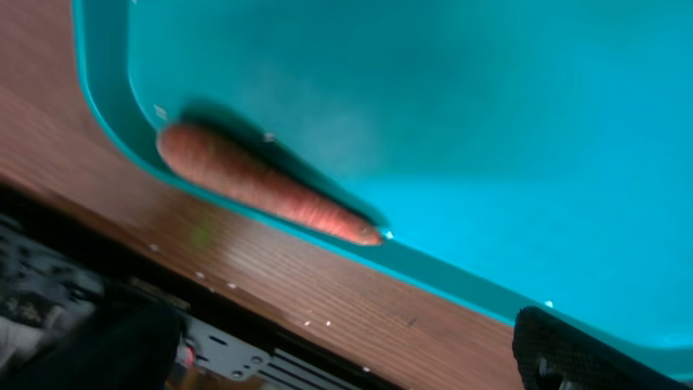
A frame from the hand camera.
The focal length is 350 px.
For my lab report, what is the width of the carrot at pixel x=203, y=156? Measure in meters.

0.022 m

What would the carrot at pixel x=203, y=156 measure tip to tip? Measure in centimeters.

12.6 cm

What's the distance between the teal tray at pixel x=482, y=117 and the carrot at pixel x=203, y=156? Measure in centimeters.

13.1 cm

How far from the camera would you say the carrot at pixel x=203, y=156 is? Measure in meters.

0.166 m

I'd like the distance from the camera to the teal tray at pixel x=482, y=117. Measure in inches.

6.2 in

